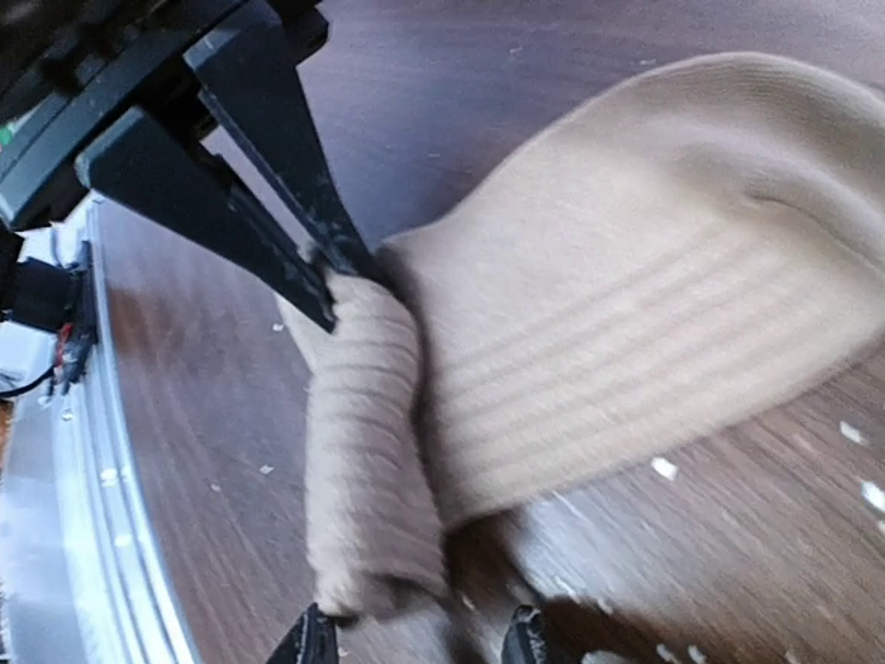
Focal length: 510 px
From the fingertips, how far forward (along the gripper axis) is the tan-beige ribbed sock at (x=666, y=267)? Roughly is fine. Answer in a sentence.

In the gripper's forward direction, the gap from the tips to the tan-beige ribbed sock at (x=666, y=267) measures 3 centimetres.

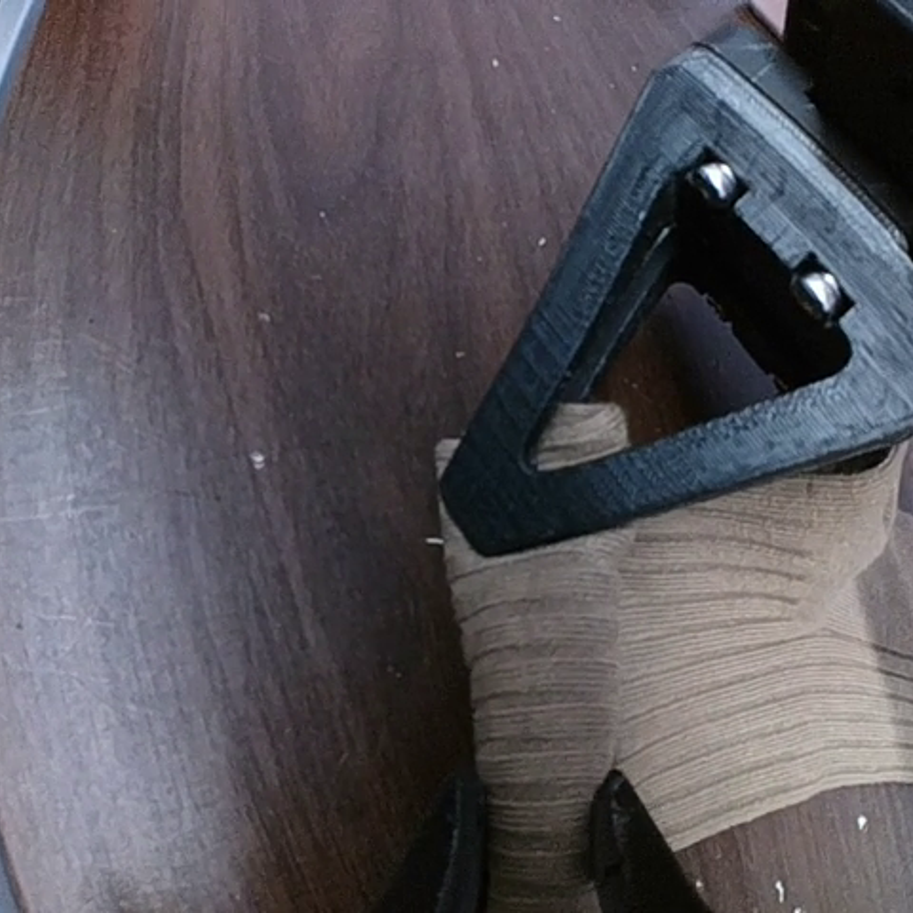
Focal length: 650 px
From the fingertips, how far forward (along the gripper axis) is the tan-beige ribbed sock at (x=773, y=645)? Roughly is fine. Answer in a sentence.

In the gripper's forward direction, the gap from the tips to the tan-beige ribbed sock at (x=773, y=645) measures 4 centimetres.

